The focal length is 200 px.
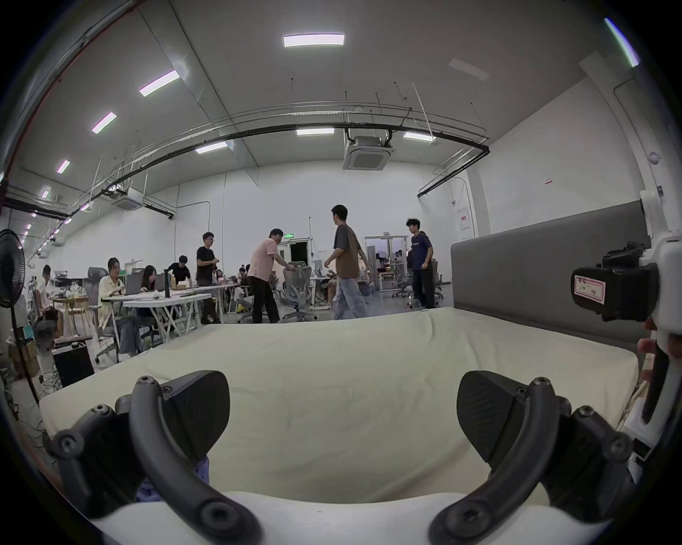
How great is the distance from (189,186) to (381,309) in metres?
9.122

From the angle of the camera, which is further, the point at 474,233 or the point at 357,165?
the point at 474,233

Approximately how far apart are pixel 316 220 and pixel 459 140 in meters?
5.347

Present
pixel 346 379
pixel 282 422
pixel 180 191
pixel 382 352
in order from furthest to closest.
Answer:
pixel 180 191 > pixel 382 352 > pixel 346 379 > pixel 282 422

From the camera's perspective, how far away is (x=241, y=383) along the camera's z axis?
1.791ft

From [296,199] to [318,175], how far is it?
1295mm

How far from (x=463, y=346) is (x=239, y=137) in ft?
15.390

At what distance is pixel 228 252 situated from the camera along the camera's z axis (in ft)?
22.519

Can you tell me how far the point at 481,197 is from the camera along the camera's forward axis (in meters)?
6.476

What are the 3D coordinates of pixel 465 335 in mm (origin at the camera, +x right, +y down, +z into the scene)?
(583, 294, 812)

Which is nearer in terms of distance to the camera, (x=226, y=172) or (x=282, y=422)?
(x=282, y=422)

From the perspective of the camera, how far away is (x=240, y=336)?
1.084 metres

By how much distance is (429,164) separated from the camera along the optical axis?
759.0 centimetres

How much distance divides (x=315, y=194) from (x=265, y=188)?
1.992 metres

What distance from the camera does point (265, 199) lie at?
705.7 cm

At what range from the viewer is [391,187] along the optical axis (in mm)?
7485

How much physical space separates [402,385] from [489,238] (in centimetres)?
104.3

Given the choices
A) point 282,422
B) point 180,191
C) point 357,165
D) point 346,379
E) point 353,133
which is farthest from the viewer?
point 180,191

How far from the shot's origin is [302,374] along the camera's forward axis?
2.073ft

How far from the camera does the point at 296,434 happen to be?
0.336m

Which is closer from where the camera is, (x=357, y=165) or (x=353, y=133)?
(x=357, y=165)

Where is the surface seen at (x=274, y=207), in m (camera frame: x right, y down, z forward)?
(-2.502, -2.459, 7.091)

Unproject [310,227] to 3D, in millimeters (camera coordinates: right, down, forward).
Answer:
(-1136, -1677, 7206)
